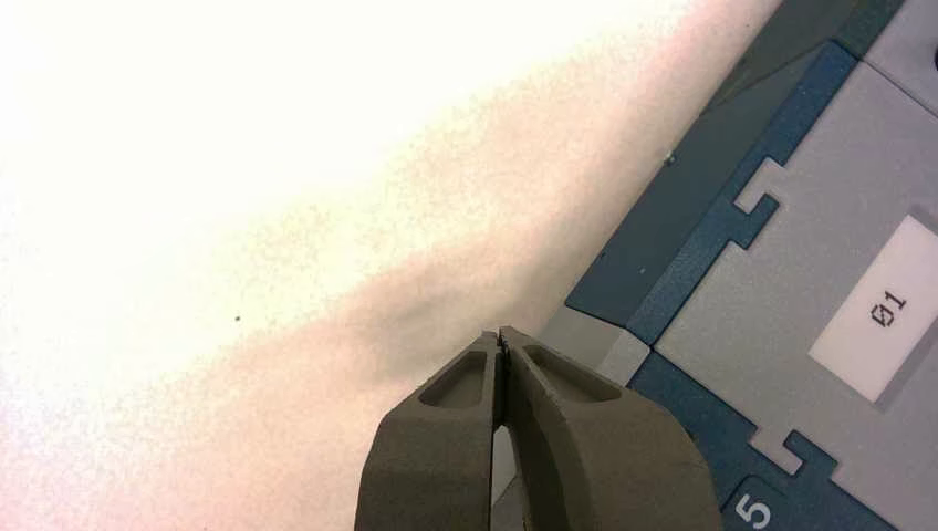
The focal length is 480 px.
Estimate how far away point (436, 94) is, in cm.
21.1
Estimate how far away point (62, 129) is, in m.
0.207
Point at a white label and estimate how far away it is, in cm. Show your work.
Location: (897, 318)
Edge pixels: (857, 284), (923, 332)
Size in pixels = sqrt((923 - 857)**2 + (332 - 284)**2) = 82 px
Real size ~ 2.4 cm
Distance from the camera = focal length * real size / size in pixels = 480 * 2.4 / 82 = 14.0 cm
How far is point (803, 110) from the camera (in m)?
0.138
